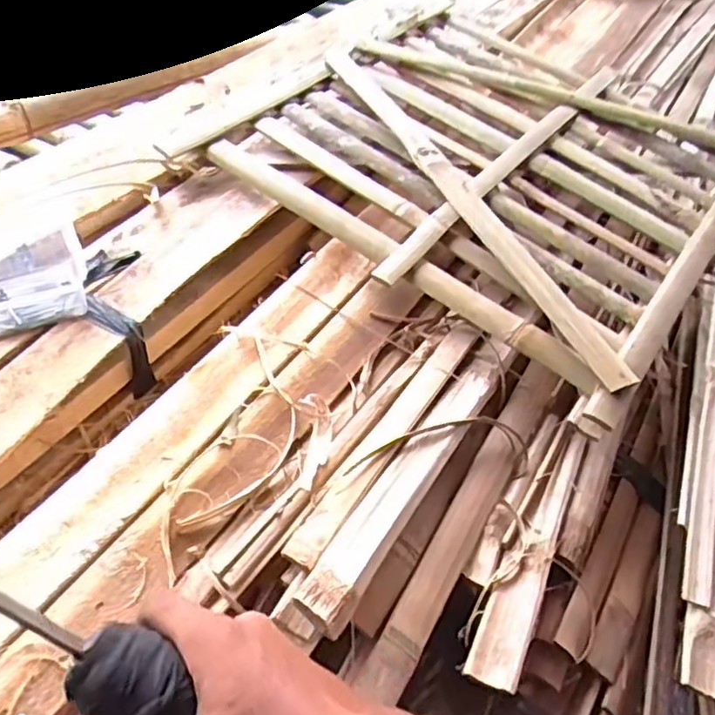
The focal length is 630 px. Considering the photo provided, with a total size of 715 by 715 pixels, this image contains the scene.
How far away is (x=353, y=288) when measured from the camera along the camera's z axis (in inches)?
22.83

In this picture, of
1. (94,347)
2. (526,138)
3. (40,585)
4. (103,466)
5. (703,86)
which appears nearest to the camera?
(40,585)

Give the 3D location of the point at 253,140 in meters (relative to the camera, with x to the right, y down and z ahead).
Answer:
(-0.112, -0.234, 0.695)

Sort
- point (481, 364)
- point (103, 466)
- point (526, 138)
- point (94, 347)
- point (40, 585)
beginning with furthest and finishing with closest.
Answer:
point (526, 138)
point (481, 364)
point (94, 347)
point (103, 466)
point (40, 585)

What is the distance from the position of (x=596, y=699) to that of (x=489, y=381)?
259 mm

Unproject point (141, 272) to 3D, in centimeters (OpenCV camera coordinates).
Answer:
(-18.4, -7.3, 54.9)

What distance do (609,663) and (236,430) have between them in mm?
339

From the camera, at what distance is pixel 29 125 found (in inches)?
28.01

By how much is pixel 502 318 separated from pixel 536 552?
19.6 cm

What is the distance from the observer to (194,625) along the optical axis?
295mm

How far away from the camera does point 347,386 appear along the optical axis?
20.62 inches

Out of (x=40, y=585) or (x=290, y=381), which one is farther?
(x=290, y=381)

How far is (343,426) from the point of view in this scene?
0.50 m

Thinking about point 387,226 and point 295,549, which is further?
point 387,226

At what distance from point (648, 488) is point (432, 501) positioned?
0.737 feet

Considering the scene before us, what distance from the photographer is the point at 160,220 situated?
1.971ft

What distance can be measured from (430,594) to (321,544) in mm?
88

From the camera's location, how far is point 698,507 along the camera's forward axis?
19.63 inches

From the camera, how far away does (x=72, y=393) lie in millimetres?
480

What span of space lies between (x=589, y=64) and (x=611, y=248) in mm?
348

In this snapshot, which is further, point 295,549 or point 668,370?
point 668,370

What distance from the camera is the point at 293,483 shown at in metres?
0.46

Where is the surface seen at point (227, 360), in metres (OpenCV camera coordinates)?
(-0.104, 0.003, 0.514)
